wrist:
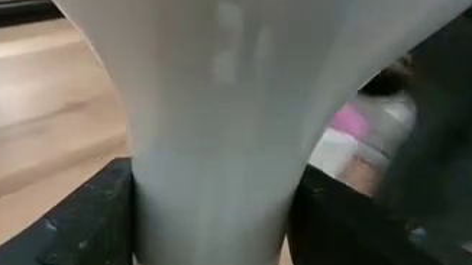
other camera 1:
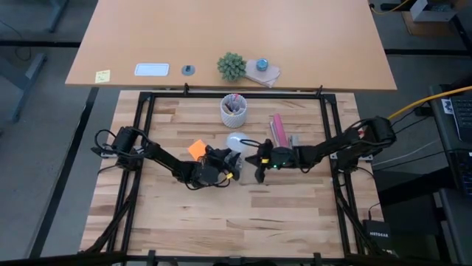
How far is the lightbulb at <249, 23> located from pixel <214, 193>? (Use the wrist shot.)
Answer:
About 3.2 cm
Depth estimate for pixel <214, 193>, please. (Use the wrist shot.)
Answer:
About 8.5 cm
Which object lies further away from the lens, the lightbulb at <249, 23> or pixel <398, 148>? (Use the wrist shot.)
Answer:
Pixel <398, 148>
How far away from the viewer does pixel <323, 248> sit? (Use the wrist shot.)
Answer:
About 8.4 cm
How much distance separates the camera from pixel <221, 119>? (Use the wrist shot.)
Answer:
About 7.6 cm
